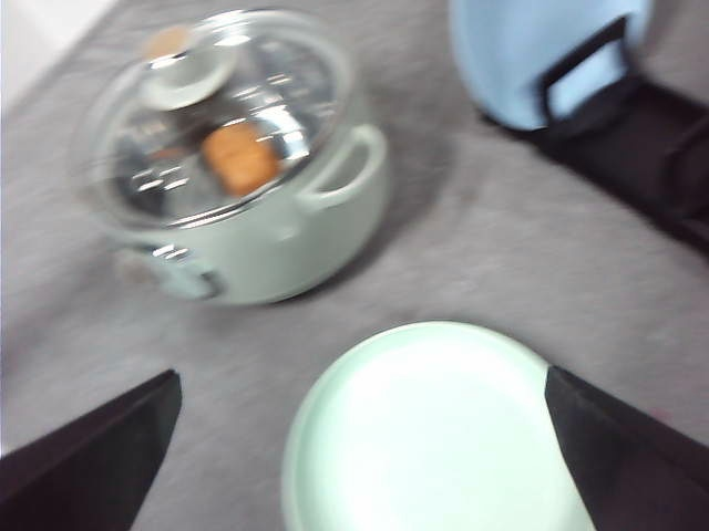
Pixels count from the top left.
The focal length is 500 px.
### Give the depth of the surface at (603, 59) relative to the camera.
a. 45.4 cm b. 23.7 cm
a. 45.4 cm

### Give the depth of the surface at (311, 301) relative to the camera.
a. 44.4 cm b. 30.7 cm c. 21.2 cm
a. 44.4 cm

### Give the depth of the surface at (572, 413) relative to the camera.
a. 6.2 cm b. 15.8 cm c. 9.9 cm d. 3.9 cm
c. 9.9 cm

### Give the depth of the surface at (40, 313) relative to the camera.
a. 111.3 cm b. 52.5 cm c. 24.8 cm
b. 52.5 cm

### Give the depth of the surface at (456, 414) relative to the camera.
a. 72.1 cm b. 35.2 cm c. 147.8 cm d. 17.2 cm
b. 35.2 cm

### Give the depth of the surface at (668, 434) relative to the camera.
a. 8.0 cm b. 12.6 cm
a. 8.0 cm

